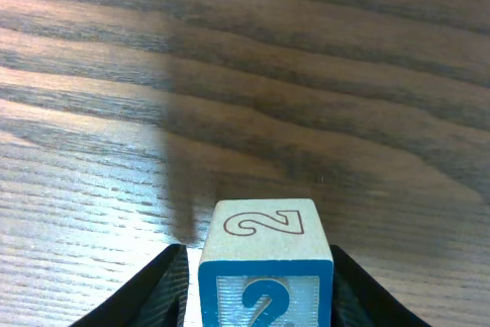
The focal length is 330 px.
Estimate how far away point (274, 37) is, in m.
0.086
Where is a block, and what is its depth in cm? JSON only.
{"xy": [267, 262], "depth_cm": 7.3}
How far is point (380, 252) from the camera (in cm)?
10.3
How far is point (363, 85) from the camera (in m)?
0.089
